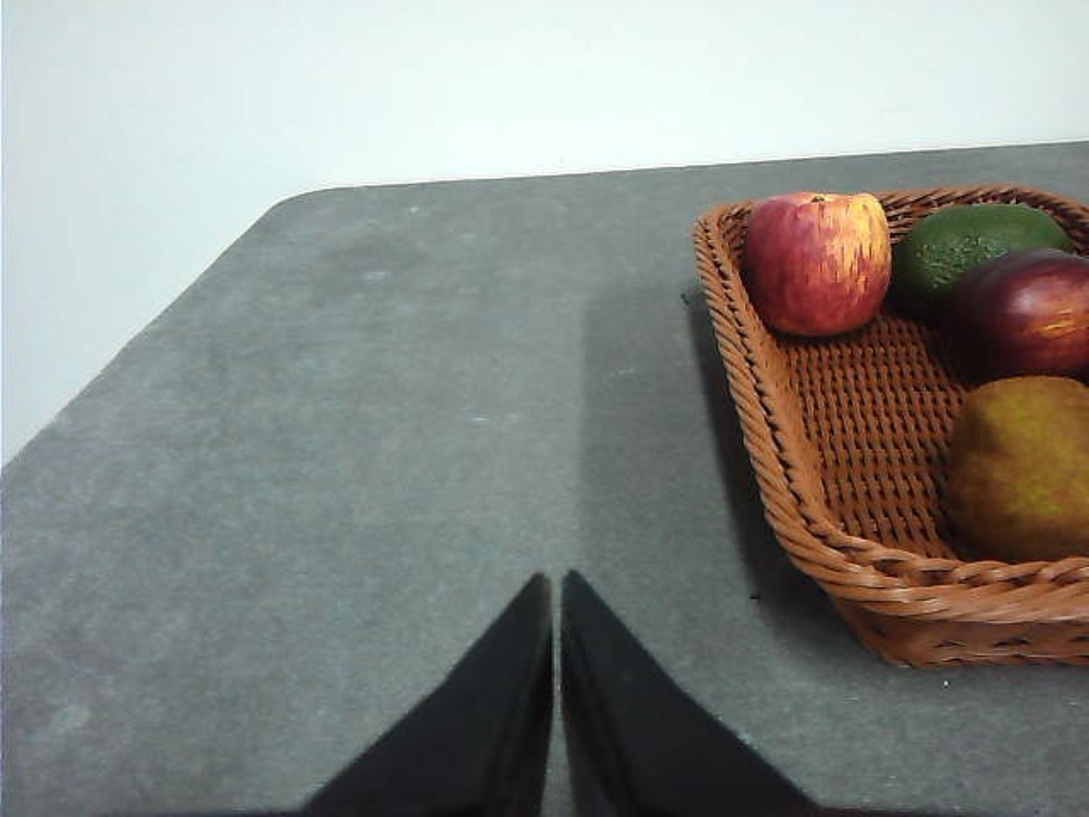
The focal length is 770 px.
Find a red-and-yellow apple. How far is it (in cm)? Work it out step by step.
Location: (819, 247)
Edge pixels: (744, 264), (890, 264)
Size in pixels = 890 − 744 = 146 px
Real size ≈ 6.7 cm
Depth = focal length × real size ÷ size in pixels = 770 × 6.7 ÷ 146 = 35.3 cm
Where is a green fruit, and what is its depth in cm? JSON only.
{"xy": [958, 237], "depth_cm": 37.4}
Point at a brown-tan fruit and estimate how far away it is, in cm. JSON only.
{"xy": [1018, 455], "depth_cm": 24.0}
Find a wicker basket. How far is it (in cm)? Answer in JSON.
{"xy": [844, 416], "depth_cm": 33.9}
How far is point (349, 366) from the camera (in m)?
0.43
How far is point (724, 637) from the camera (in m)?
0.26
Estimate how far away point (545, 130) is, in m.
0.69
